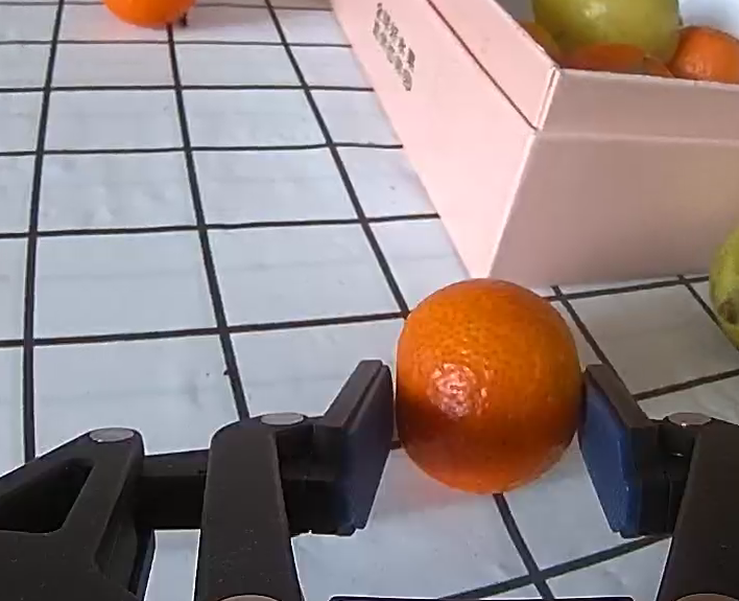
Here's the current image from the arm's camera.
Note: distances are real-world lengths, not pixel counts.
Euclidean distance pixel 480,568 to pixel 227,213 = 12.2 centimetres.
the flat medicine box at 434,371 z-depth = Flat medicine box not found.
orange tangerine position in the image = 489,385
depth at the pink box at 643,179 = 20.3 centimetres.
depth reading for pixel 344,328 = 19.6 centimetres.
